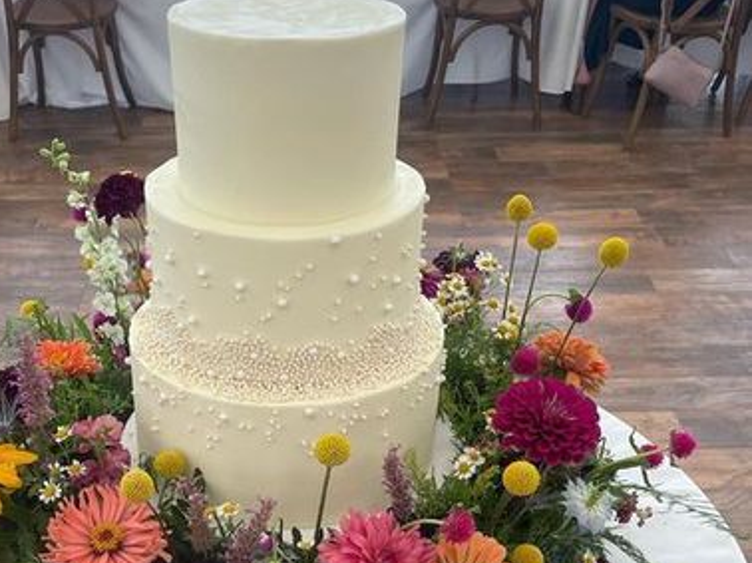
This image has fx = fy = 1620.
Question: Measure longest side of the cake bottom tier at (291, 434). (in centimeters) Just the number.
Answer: 24.0

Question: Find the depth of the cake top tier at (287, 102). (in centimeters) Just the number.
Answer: 111.2

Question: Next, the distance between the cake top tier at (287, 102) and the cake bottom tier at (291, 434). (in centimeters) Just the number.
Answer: 25.0

